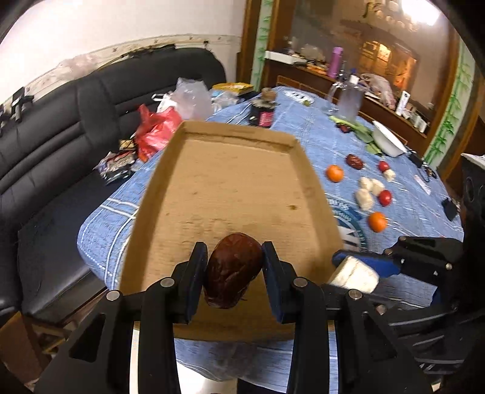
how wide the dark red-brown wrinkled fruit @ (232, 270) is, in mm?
28 millimeters.
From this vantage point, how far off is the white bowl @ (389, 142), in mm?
382 millimeters.
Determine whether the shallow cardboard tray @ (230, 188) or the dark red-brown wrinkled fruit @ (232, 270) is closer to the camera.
The dark red-brown wrinkled fruit.
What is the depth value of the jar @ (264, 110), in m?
0.367 meters.
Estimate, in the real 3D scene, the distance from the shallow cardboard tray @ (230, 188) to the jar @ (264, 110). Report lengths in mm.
223 millimeters.
